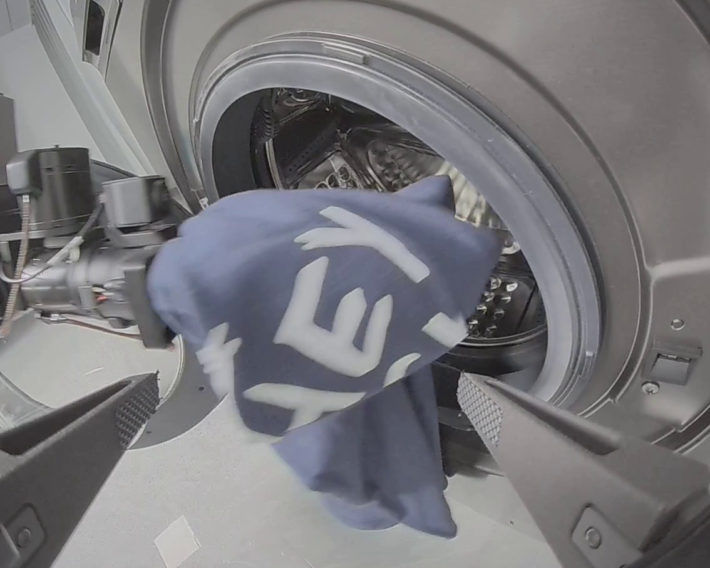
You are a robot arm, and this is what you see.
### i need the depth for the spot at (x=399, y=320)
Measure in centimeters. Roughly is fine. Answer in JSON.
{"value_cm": 13}

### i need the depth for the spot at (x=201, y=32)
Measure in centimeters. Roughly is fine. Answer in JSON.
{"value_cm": 14}

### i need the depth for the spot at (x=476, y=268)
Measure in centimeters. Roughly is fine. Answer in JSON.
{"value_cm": 14}

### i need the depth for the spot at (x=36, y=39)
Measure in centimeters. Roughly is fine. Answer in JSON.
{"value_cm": 178}

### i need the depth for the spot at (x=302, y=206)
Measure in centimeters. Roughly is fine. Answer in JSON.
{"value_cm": 14}

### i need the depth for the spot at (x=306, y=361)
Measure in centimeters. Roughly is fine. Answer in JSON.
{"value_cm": 12}

